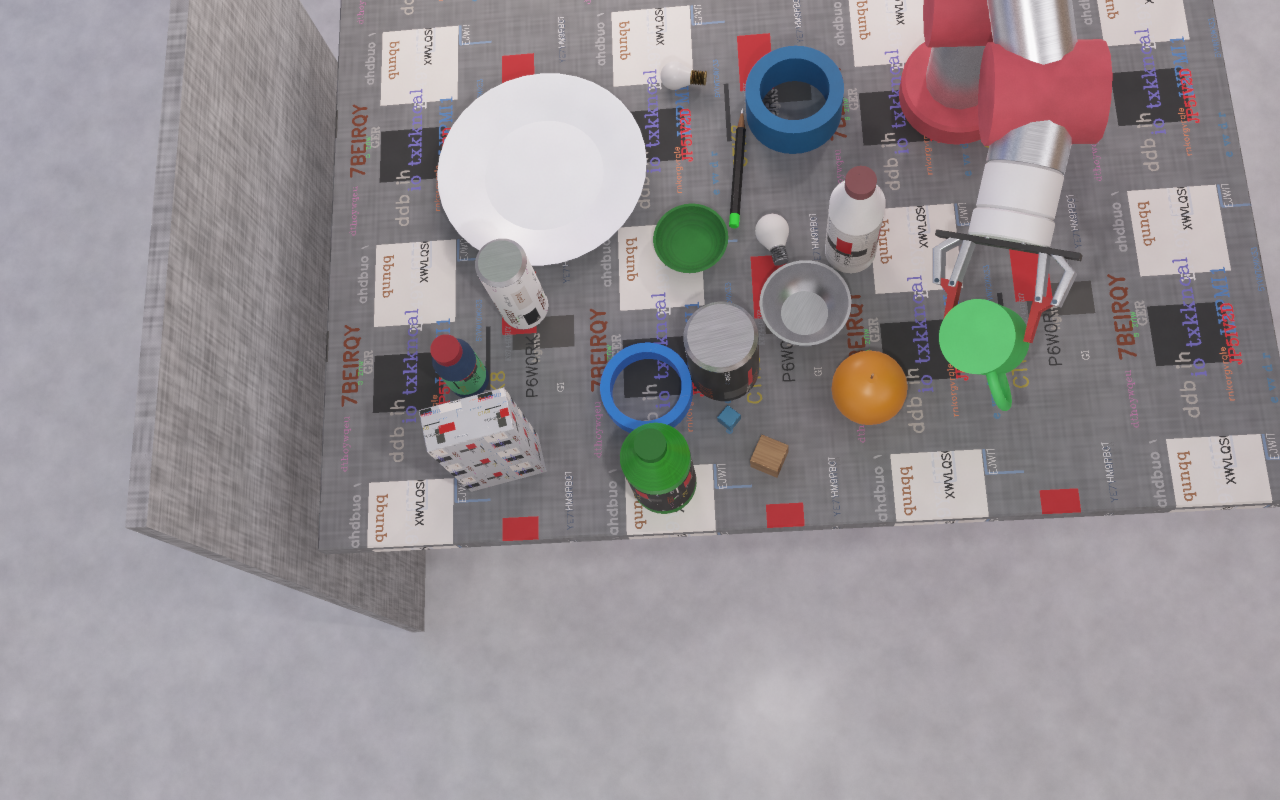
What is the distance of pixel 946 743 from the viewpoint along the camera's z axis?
74.27 inches

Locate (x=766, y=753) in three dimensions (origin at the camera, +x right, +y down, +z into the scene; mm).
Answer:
(194, 542, 1909)

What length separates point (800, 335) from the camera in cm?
132.7

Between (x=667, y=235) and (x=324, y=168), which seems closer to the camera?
(x=667, y=235)

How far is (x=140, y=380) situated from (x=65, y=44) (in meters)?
1.55

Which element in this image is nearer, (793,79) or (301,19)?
(793,79)

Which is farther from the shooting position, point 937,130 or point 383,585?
point 383,585

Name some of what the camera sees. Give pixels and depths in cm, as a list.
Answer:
- block (729, 418): 129.6 cm
- mug (985, 343): 113.7 cm

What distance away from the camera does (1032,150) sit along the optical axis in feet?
3.71

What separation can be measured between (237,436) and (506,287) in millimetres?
344

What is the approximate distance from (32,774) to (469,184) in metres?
1.31

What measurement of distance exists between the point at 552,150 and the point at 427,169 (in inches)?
5.78

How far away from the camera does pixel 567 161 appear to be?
55.66 inches

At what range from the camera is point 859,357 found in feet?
4.12

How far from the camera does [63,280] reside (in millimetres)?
2262

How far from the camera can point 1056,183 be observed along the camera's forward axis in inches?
44.87

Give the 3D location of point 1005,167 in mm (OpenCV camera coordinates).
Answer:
(334, -213, 1139)

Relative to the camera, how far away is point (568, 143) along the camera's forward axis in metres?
1.42
